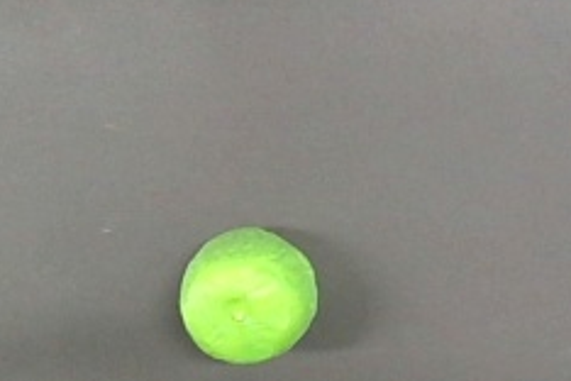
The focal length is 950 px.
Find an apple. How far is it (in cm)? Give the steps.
Location: (250, 296)
Edges: (179, 296), (318, 296)
Span in the image = 318 - 179 = 139 px
Actual span ~ 7.7 cm
Depth = focal length * actual span / span in the image = 950 * 7.7 / 139 = 52.6 cm
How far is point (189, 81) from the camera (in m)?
0.558
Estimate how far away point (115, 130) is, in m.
0.564
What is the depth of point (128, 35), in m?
0.555
